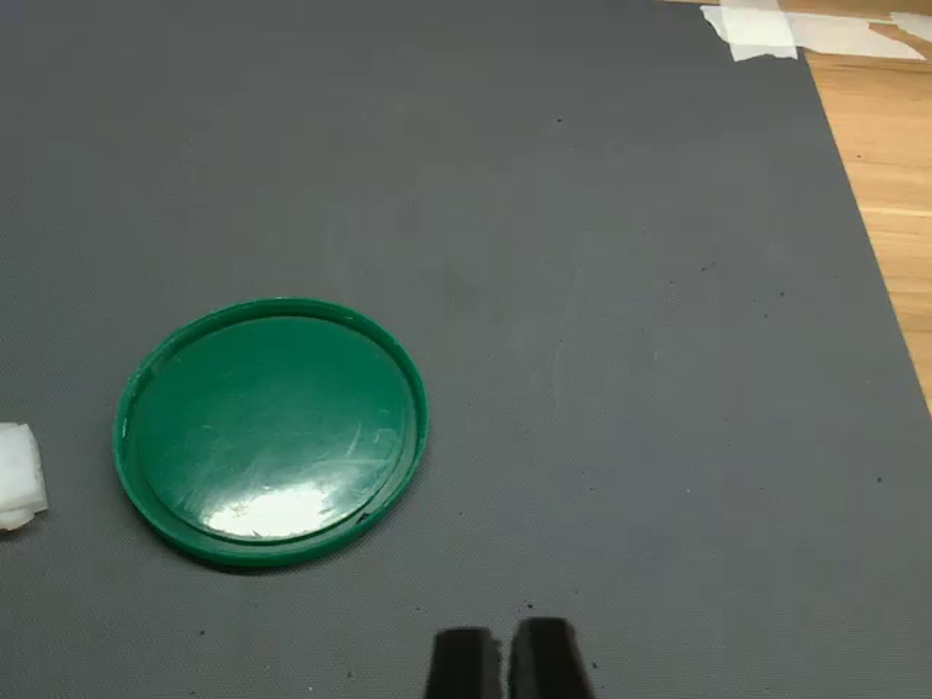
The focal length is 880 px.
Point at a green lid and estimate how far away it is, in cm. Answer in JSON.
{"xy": [270, 430], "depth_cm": 24.8}
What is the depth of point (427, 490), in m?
0.245
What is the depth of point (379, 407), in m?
0.256
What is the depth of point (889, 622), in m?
0.233
